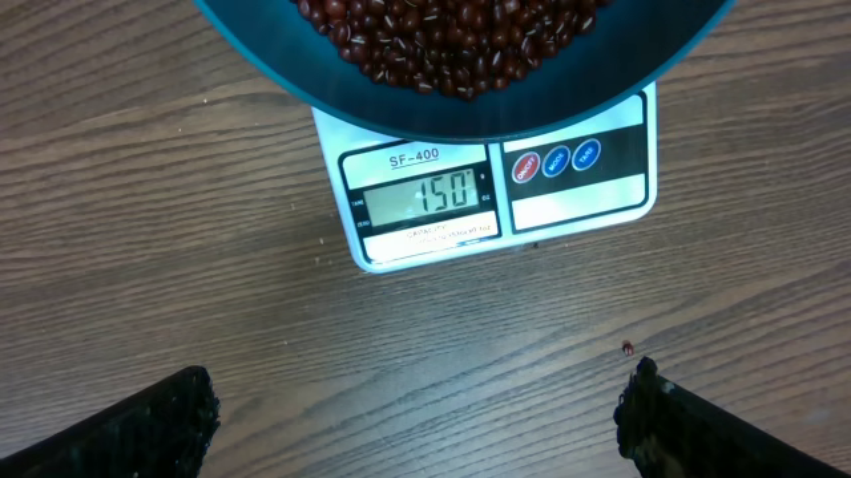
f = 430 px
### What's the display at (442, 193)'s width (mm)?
I'd estimate 18 mm.

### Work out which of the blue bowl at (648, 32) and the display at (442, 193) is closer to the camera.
The blue bowl is nearer.

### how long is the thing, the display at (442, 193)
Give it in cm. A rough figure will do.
5 cm.

